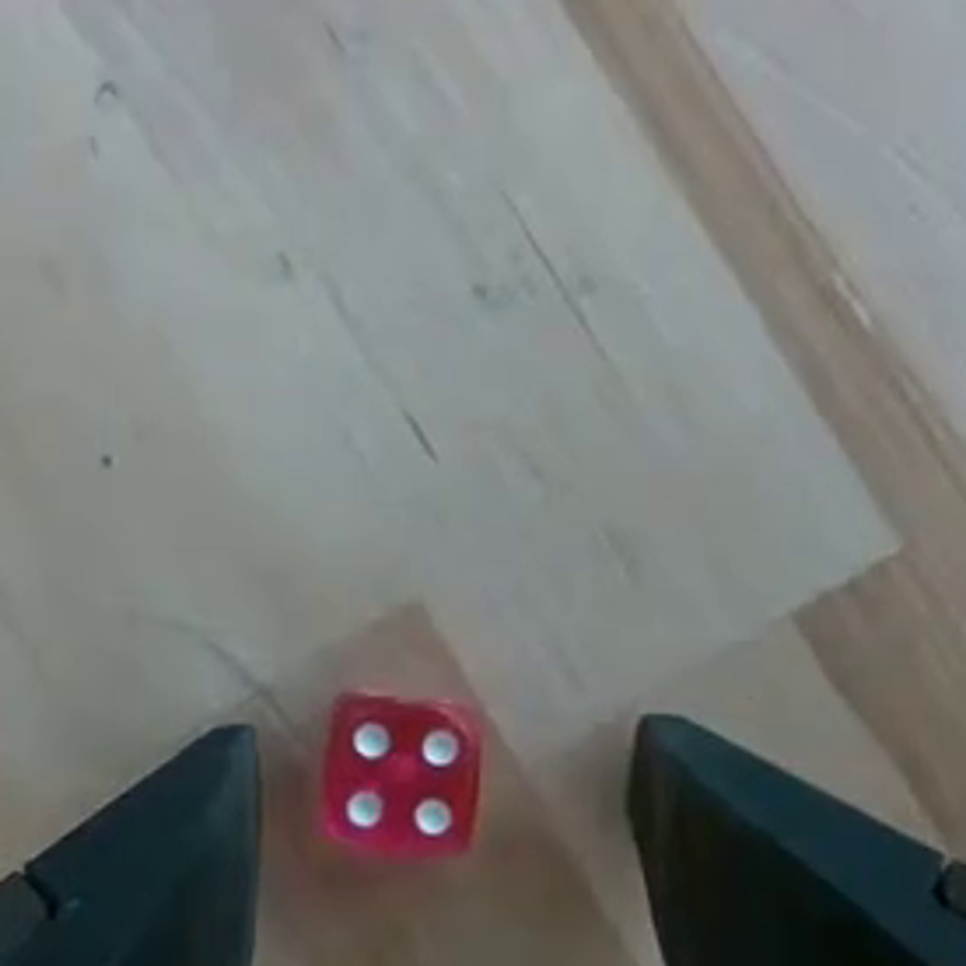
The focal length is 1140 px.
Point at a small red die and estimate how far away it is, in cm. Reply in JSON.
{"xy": [404, 768], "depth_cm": 10.7}
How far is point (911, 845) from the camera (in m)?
0.08
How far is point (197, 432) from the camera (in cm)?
11.5
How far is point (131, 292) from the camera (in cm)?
11.6
